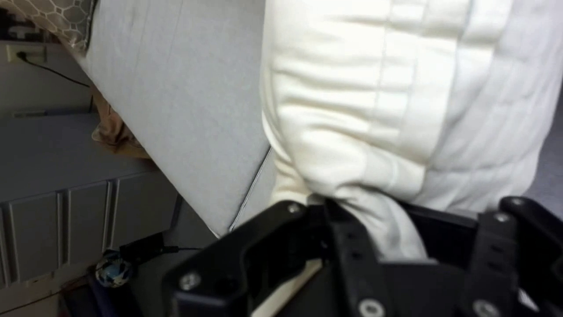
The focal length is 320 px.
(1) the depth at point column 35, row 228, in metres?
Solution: 1.117 m
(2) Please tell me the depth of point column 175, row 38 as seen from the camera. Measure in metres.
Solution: 0.596 m
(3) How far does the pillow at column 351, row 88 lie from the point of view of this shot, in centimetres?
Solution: 12.1 cm
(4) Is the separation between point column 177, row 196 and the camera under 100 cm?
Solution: No
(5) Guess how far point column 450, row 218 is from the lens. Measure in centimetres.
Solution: 11.6 cm
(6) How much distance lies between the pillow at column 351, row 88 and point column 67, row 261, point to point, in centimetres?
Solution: 152.1 cm
